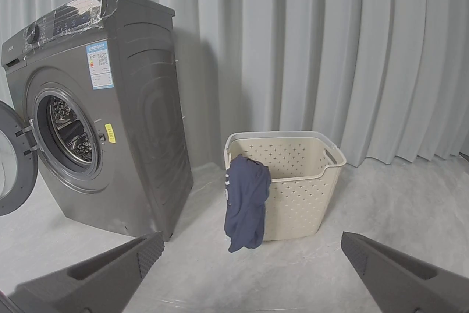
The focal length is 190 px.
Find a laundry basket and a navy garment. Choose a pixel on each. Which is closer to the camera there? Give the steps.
Laundry basket: pixel (307, 179), depth ≈ 55.0 cm
Navy garment: pixel (247, 201), depth ≈ 48.4 cm
Depths: 48.4 < 55.0
Closer: navy garment
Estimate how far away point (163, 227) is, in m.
0.623
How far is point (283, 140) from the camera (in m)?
0.760
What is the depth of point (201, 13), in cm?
79.9
